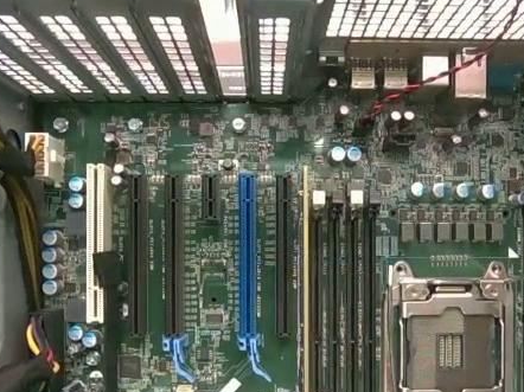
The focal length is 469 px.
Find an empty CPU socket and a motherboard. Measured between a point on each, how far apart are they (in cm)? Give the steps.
Empty CPU socket: at (449, 346), depth ≈ 26.7 cm
Motherboard: at (215, 294), depth ≈ 26.5 cm
Difference across the image ≈ 13.8 cm
Depth difference = 26.7 - 26.5 = 0.2 cm
Total distance = sqrt(difference across the image^2 + depth difference^2) = sqrt(13.8^2 + 0.2^2) = 13.8 cm
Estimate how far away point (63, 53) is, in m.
0.20
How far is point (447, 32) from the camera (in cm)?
22.7
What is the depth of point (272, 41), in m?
0.19
